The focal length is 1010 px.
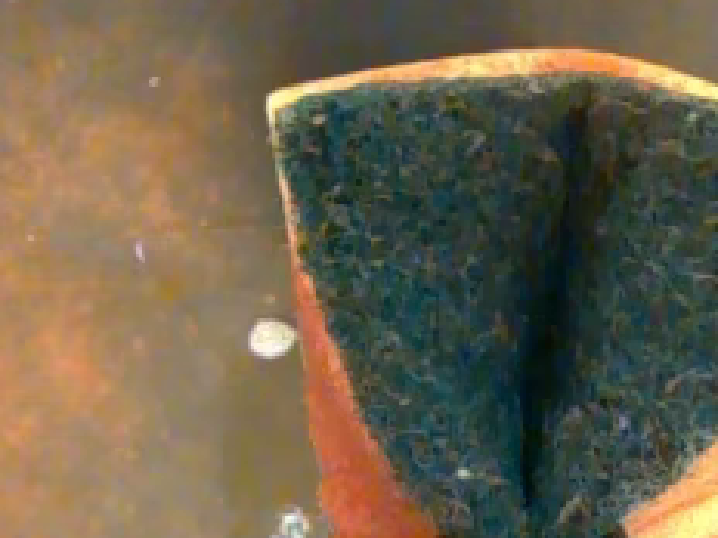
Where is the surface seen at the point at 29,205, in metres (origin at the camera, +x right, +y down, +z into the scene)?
(-0.061, -0.012, 0.203)

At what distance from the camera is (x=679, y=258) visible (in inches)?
3.20

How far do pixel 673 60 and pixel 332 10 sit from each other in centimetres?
7.1

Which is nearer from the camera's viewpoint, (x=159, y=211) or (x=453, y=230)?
(x=453, y=230)

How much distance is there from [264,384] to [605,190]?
0.427 ft

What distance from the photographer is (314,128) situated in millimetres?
86

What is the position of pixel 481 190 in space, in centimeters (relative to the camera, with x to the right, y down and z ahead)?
(1.1, -0.7, 8.5)

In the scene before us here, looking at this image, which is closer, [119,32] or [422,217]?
[422,217]

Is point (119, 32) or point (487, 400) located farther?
point (119, 32)

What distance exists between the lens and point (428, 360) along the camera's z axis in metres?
0.084

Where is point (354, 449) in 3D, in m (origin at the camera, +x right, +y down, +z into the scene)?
(0.000, 0.016, 0.091)

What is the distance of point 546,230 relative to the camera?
86 millimetres

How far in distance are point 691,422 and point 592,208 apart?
0.065ft

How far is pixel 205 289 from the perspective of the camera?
0.204m

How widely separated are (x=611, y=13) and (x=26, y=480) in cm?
14.7

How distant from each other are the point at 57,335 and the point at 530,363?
13.8 cm

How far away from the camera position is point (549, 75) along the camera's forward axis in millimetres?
86

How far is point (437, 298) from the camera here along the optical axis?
0.085 m

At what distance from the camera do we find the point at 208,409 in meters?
0.205

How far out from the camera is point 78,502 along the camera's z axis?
206 millimetres
